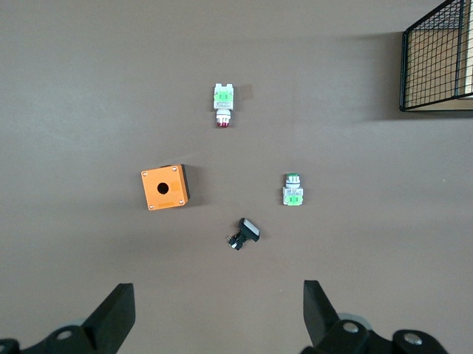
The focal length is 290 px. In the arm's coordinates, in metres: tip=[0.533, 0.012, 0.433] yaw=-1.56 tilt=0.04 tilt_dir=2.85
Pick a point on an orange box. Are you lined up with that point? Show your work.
Orange box: at (165, 184)
Going straight down, the gripper lands at: (236, 182)
Error right in the picture ≈ -0.134 m
Error up in the picture ≈ 0.008 m
Picture right, in the arm's axes = (cos(yaw), sin(yaw)) = (cos(-1.56), sin(-1.56)) = (0.011, -1.000)
Picture up, in the arm's axes = (-sin(yaw), cos(yaw)) = (1.000, 0.011)
Move = error right × picture right + error up × picture up = -0.134 × (0.011, -1.000) + 0.008 × (1.000, 0.011) = (0.007, 0.134) m
New position = tip + move = (0.533, 0.012) + (0.007, 0.134) = (0.540, 0.146) m
Length of the move = √(0.007² + 0.134²) = 0.134 m
Lined up (within 0.02 m)? 0.134 ≥ 0.02, so no
